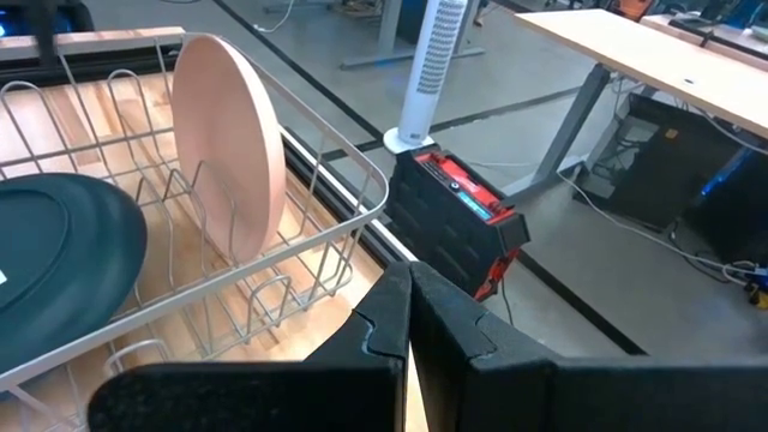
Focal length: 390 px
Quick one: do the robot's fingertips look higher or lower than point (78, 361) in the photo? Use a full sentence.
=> In the photo, the robot's fingertips appear higher than point (78, 361).
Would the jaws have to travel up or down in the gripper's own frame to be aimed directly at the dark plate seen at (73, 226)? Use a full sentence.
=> To aim directly at the dark plate seen at (73, 226), the end effector must shift, in its own frame, down.
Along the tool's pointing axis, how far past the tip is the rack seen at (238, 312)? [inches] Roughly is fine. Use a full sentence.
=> Ignoring sideways offset, the rack seen at (238, 312) is ahead of the fingertips along the gripper's pointing direction by 8in.
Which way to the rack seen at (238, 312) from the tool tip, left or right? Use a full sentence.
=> With the gripper as reference, the rack seen at (238, 312) sits to the left.
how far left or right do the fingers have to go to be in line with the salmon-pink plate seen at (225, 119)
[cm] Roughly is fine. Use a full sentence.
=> The lateral offset of the salmon-pink plate seen at (225, 119) from the gripper fingertips is 14cm left.
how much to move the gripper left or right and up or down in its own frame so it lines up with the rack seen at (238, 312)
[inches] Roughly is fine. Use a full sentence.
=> In the gripper's frame, pointing the fingers straight at the rack seen at (238, 312) calls for a shift of 5in left and 6in down.
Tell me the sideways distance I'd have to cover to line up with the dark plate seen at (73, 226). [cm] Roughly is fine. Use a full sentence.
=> The left/right displacement of the dark plate seen at (73, 226) relative to the tool tip is 24cm left.
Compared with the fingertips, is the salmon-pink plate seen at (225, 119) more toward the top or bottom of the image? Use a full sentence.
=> The salmon-pink plate seen at (225, 119) is closer to the top edge than the fingertips.
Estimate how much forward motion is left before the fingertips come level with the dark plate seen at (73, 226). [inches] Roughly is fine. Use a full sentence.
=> Moving straight along its axis, the tool tip reaches the level of the dark plate seen at (73, 226) after 7in.
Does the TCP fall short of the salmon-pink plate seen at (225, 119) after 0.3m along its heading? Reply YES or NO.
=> NO
